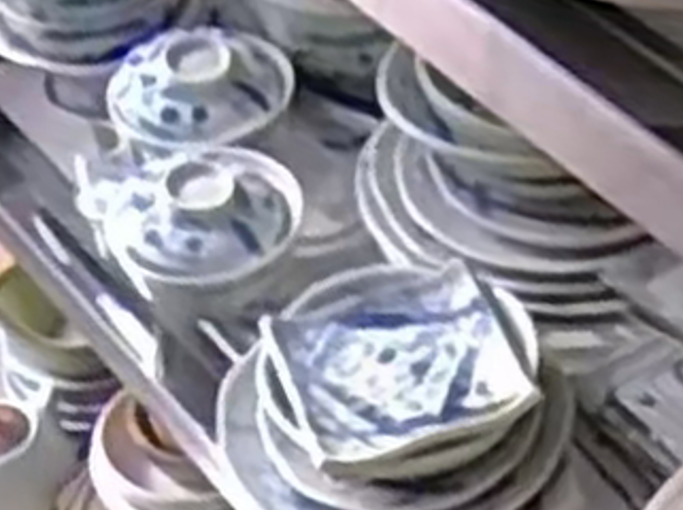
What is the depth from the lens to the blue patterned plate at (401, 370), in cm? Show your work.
Edge pixels: (267, 360), (540, 360)
Real size across the view ≈ 15.0 cm
Size in pixels = 540 - 267 = 273 px
Focal length ≈ 1660 px
Distance = focal length · real size / size in pixels = 1660 · 15.0 / 273 = 91.2 cm
